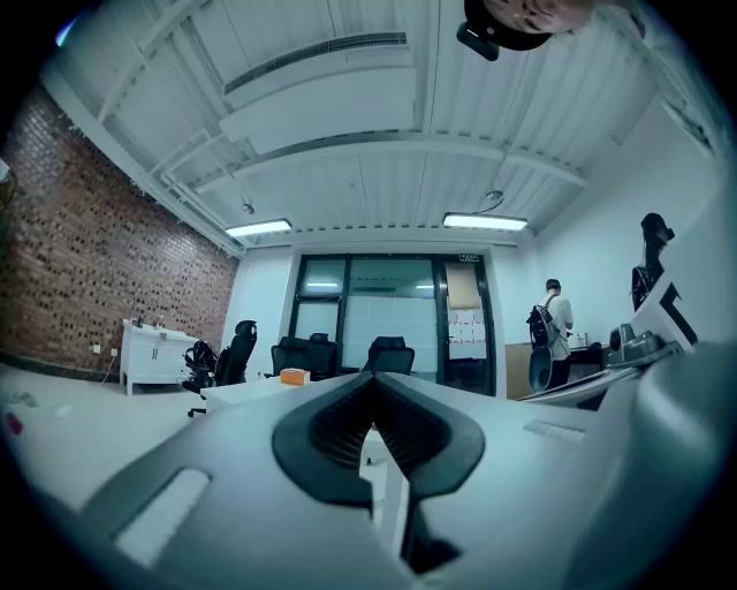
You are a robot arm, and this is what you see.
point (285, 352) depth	1.9 meters
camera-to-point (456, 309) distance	2.7 meters
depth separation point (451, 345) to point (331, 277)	0.6 meters
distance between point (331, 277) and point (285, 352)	1.6 meters
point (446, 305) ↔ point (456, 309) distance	0.2 meters
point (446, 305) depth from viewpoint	2.7 meters
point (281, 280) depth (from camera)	2.8 meters
